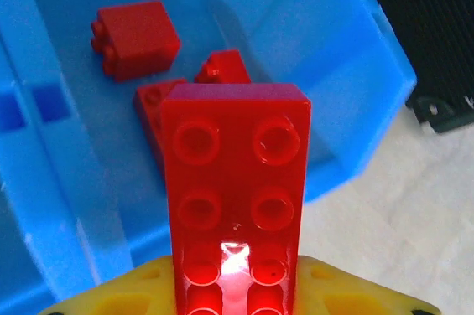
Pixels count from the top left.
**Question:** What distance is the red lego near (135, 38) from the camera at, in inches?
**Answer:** About 7.2in.

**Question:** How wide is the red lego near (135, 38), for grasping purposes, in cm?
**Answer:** About 5.0cm.

